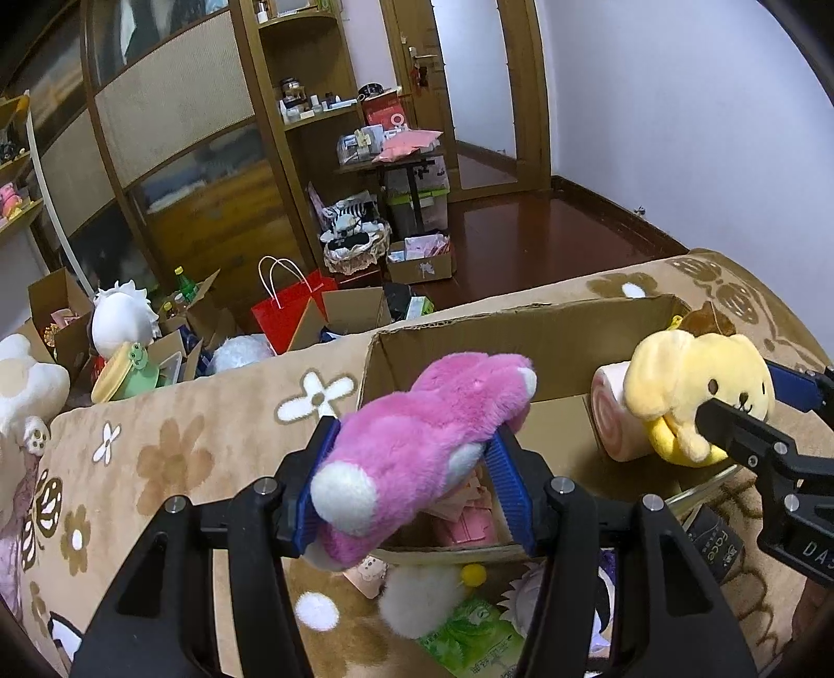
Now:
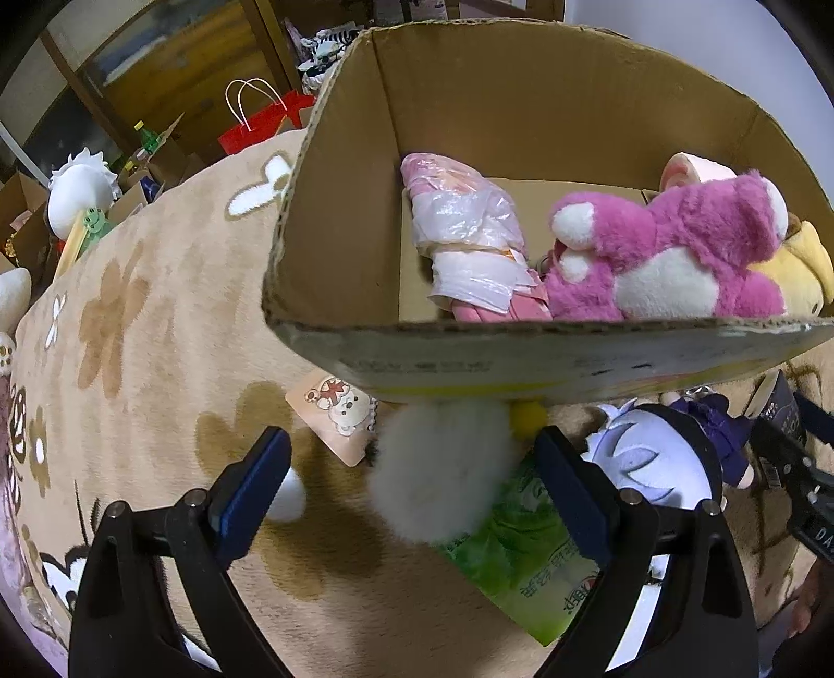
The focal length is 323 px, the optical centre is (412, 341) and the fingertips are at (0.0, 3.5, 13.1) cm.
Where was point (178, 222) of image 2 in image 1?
[234, 411]
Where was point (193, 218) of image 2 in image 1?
[247, 411]
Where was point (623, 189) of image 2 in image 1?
[569, 399]
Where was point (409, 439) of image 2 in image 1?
[400, 584]
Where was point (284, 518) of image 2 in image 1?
[320, 628]
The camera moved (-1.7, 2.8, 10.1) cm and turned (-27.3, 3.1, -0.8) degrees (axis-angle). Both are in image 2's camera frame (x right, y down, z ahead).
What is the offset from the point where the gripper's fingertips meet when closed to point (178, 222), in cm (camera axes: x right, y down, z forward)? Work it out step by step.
Same point in image 1: (234, 411)
Lens distortion: too large to triangulate
Depth ≈ 21.8 cm
Right of the camera ≈ -21.1 cm
Down from the camera ≈ -10.6 cm
Offset = (right, down, depth) - fingertips = (-21.1, -10.6, 21.8) - (0.0, 3.5, 13.1) = (-21.1, -14.1, 8.7) cm
Is that point where the fingertips would close? no
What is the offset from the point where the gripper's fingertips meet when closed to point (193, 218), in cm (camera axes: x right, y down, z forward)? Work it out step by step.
Same point in image 1: (247, 411)
Lens distortion: too large to triangulate
Depth ≈ 21.7 cm
Right of the camera ≈ -19.1 cm
Down from the camera ≈ -10.7 cm
Offset = (right, down, depth) - fingertips = (-19.1, -10.7, 21.7) - (0.0, 3.5, 13.1) = (-19.1, -14.2, 8.6) cm
Is that point where the fingertips would close? no
